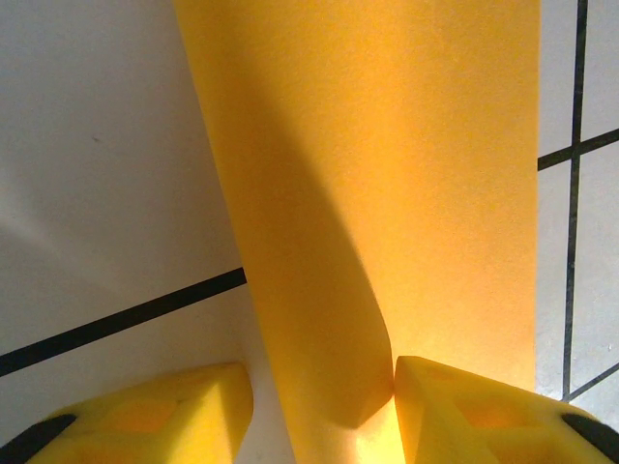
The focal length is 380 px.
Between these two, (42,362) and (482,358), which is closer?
(42,362)

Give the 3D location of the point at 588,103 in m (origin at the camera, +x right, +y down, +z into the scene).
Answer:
(0.081, -0.038, 0.110)

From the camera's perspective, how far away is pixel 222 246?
0.259 feet

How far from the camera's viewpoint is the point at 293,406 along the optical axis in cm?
9.3

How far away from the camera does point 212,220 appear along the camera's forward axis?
0.252 ft

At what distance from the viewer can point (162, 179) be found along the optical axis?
71 millimetres

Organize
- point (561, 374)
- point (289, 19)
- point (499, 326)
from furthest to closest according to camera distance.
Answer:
point (561, 374) > point (499, 326) > point (289, 19)

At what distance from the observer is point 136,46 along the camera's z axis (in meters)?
0.064

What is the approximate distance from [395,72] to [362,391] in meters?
0.073

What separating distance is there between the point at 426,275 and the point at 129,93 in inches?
3.09

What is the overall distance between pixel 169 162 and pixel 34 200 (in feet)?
0.075

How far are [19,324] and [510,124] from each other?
119 mm

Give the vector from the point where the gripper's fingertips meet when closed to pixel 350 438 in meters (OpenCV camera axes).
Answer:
(0.009, 0.017, 0.002)

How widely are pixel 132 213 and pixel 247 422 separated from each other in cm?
5.7

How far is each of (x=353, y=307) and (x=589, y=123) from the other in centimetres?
9.2

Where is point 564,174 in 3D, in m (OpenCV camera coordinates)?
(0.077, -0.018, 0.114)

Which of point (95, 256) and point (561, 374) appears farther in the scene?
point (561, 374)

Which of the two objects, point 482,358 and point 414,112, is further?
point 482,358

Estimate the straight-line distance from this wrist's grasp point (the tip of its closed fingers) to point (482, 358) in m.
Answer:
0.061

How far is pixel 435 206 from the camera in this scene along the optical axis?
0.310 ft

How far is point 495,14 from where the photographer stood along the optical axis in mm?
89

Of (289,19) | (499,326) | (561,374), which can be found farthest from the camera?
(561,374)

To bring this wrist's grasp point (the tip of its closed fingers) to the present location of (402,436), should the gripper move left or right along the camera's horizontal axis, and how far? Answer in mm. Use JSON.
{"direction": "right", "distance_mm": 21}

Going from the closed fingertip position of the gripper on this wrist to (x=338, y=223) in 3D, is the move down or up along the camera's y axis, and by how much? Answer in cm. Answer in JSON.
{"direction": "up", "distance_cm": 3.6}

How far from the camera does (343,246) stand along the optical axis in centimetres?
8.3

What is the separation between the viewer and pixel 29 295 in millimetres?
68

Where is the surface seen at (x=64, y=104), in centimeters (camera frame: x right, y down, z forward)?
(-4.0, -2.1, 6.2)
